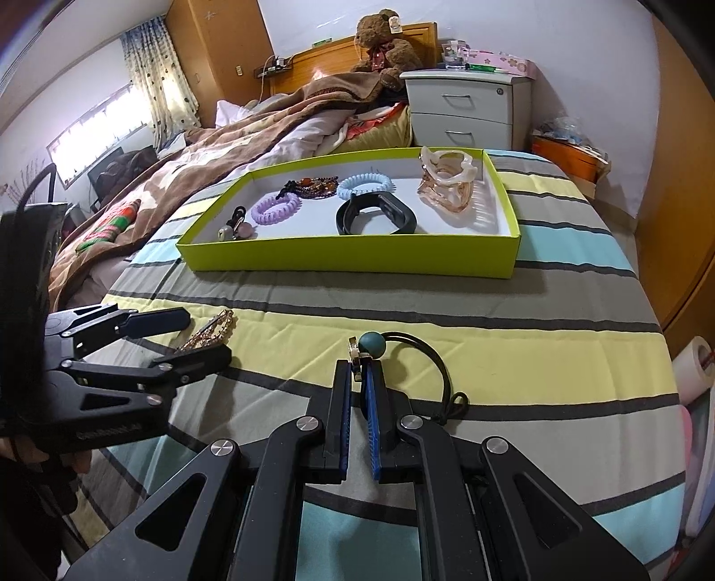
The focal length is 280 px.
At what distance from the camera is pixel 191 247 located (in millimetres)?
205

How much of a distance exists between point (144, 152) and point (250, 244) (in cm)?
262.1

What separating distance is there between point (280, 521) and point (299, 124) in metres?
0.902

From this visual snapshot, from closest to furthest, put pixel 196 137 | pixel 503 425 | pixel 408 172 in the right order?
pixel 503 425, pixel 408 172, pixel 196 137

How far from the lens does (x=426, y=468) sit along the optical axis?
58 mm

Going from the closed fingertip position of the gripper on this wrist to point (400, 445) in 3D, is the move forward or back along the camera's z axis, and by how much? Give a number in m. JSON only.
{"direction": "back", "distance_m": 0.058}

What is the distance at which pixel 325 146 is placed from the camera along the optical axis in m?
0.752

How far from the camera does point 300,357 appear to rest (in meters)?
0.151

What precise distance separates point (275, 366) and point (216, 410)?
0.046 meters

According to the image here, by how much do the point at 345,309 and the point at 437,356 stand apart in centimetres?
6.3

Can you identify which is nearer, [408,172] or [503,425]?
[503,425]

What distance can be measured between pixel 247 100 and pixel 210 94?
1.247 feet

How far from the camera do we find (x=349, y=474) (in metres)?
0.105

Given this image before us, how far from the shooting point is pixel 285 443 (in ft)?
0.220

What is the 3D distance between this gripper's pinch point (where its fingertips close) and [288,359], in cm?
4.6

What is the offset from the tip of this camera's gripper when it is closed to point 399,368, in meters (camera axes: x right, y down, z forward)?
(0.021, -0.002, 0.006)

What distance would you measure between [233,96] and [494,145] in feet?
6.254

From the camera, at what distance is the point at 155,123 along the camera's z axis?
1620 millimetres

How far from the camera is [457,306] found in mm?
152

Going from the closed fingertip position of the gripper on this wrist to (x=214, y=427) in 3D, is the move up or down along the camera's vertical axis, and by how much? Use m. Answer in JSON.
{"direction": "down", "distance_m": 0.036}

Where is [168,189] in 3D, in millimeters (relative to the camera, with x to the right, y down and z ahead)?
(-578, -343, 654)

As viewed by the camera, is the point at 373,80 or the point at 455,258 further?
the point at 373,80

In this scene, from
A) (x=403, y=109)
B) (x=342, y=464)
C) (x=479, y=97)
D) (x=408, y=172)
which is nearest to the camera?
(x=342, y=464)

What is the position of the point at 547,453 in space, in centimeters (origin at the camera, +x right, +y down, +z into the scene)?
(8.7, 6.9, 8.7)

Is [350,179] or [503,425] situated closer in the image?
[503,425]

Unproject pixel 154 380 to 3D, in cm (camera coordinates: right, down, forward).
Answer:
(-9.8, 3.9, 10.3)

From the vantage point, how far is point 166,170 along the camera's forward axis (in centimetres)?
90.8
